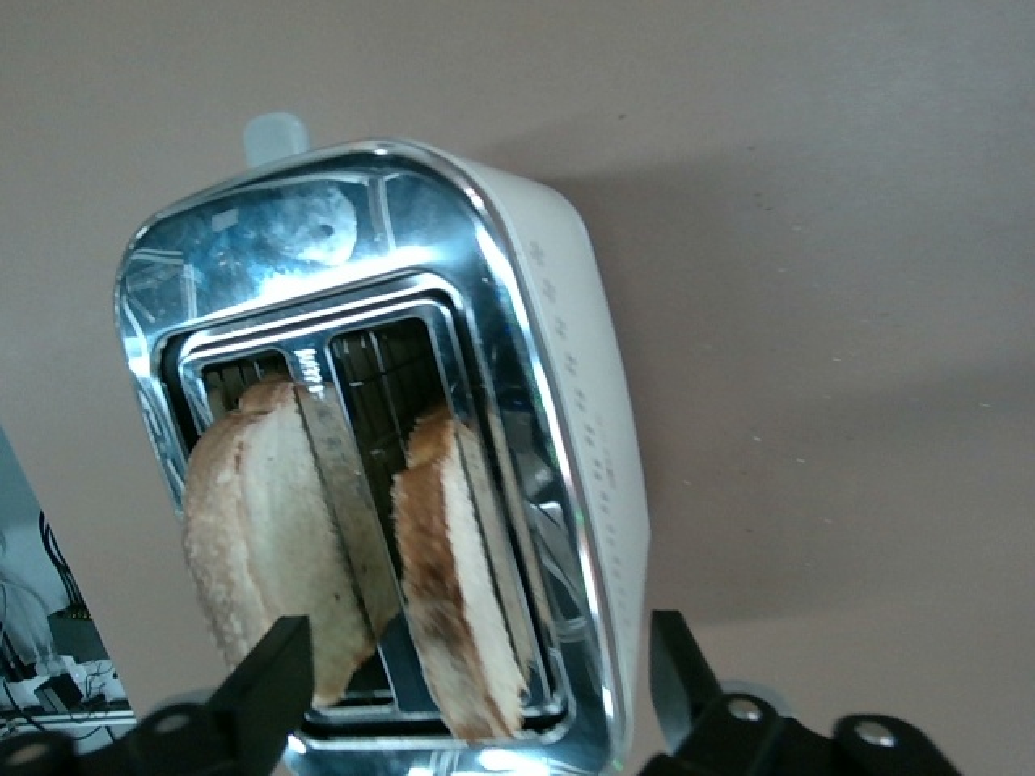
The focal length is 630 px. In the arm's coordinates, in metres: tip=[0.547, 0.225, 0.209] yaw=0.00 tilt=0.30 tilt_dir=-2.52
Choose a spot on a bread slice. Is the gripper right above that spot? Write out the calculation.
Bread slice: pixel (461, 639)
Going straight down, the gripper lands at: (521, 553)
Offset right in the picture ~ -0.009 m
Offset up in the picture ~ -0.010 m
Picture right, in the arm's axes = (cos(yaw), sin(yaw)) = (cos(0.00), sin(0.00)) = (1.000, 0.000)
Picture up, in the arm's axes = (-sin(yaw), cos(yaw)) = (0.000, 1.000)
Move = offset right * picture right + offset up * picture up = -0.009 * (1.000, 0.000) + (-0.010) * (0.000, 1.000) = (-0.009, -0.010) m
Goal = tip + move = (0.547, 0.225) + (-0.009, -0.010) = (0.538, 0.215) m
Length of the move = sqrt((-0.009)**2 + (-0.010)**2) = 0.013 m
Lined up (within 0.02 m)? 0.013 < 0.02, so yes
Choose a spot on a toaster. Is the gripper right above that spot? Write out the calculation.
Toaster: pixel (400, 275)
Going straight down, the gripper lands at: (521, 553)
Offset right in the picture ~ -0.035 m
Offset up in the picture ~ 0.089 m
Picture right, in the arm's axes = (cos(yaw), sin(yaw)) = (cos(0.00), sin(0.00)) = (1.000, 0.000)
Picture up, in the arm's axes = (-sin(yaw), cos(yaw)) = (0.000, 1.000)
Move = offset right * picture right + offset up * picture up = -0.035 * (1.000, 0.000) + 0.089 * (0.000, 1.000) = (-0.035, 0.089) m
Goal = tip + move = (0.547, 0.225) + (-0.035, 0.089) = (0.512, 0.314) m
Length of the move = sqrt((-0.035)**2 + 0.089**2) = 0.096 m
Lined up (within 0.02 m)? 0.096 >= 0.02, so no
